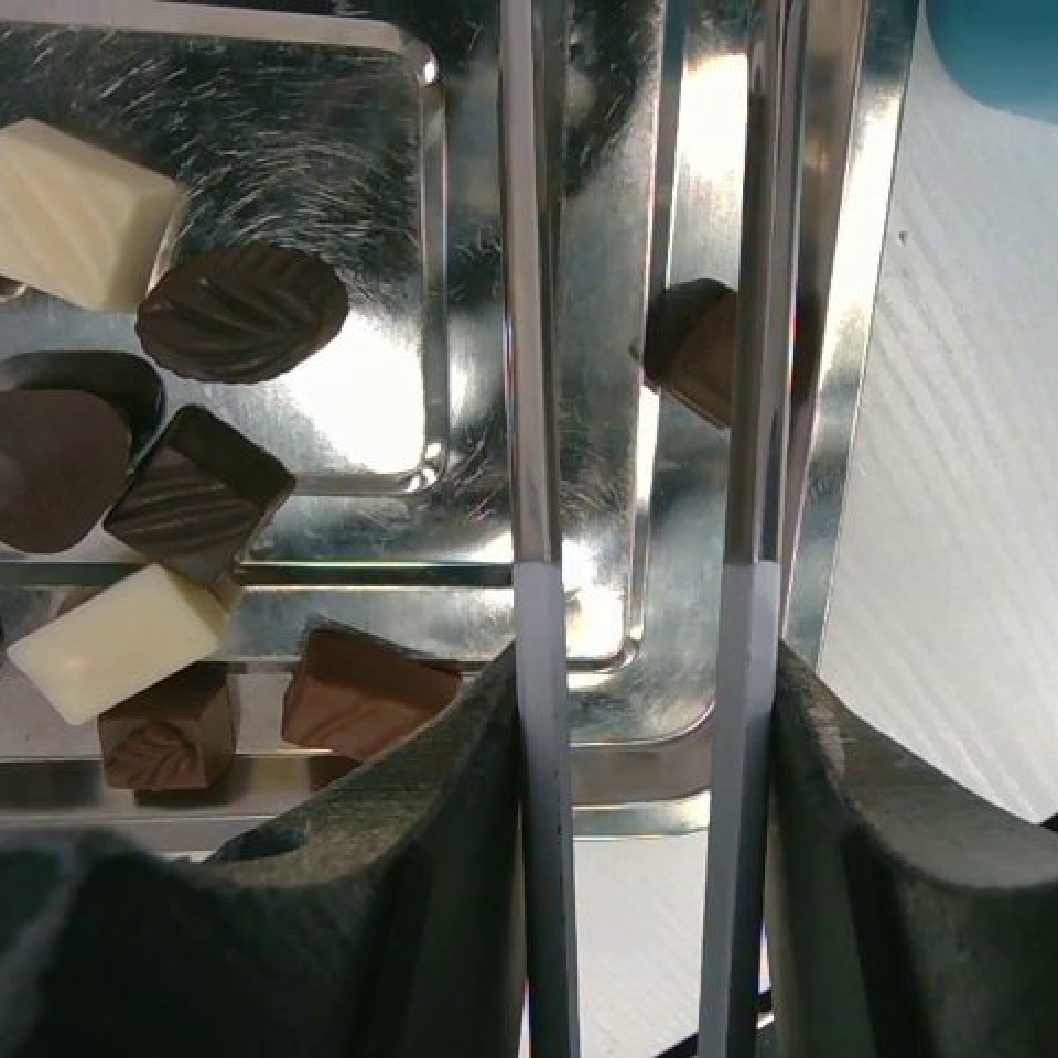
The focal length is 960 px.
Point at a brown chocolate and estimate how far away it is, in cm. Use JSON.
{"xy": [362, 695], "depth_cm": 20.3}
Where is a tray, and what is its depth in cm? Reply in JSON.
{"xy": [318, 120], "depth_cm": 17.4}
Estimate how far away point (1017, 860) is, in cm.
6.7
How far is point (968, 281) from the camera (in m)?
0.203
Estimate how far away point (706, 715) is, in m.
0.235
